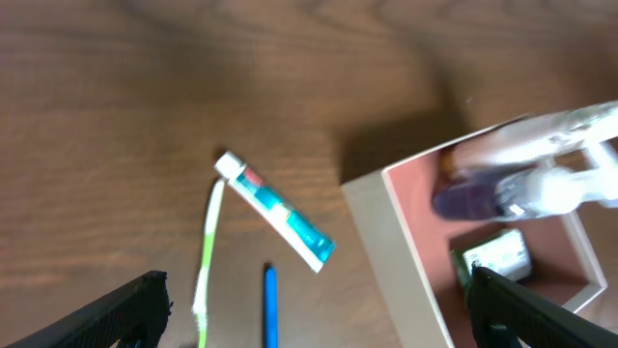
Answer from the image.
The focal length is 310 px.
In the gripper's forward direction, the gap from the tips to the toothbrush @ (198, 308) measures 12.2 centimetres.
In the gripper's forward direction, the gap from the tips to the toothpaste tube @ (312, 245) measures 17.7 centimetres.
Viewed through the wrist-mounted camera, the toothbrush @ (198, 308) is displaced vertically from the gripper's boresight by 15.3 centimetres down.
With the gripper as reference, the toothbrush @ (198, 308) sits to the left.
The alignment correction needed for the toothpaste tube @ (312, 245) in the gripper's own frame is 0.1 centimetres right and 12.6 centimetres down.
